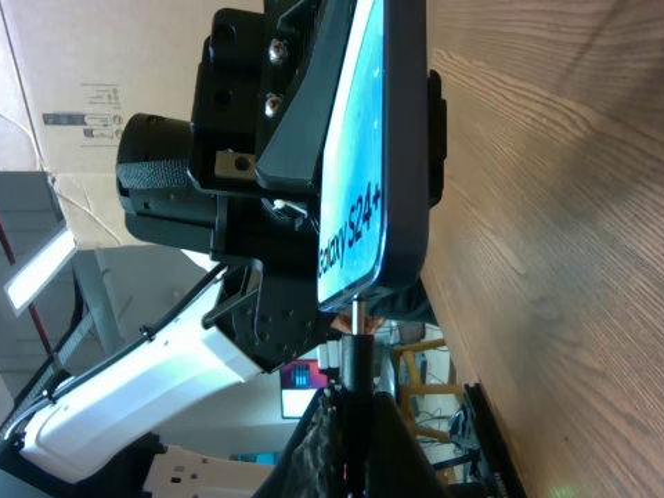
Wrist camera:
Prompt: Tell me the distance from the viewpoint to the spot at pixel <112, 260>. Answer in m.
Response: Close to 3.413 m.

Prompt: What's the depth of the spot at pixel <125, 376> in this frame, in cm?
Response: 34.1 cm or so.

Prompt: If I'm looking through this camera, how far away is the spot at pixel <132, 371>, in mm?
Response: The camera is 339 mm from the spot at pixel <132, 371>.

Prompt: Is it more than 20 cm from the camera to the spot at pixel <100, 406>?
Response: yes

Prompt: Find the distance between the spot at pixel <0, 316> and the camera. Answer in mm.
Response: Depth: 2765 mm.

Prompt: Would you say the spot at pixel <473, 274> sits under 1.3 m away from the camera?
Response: yes

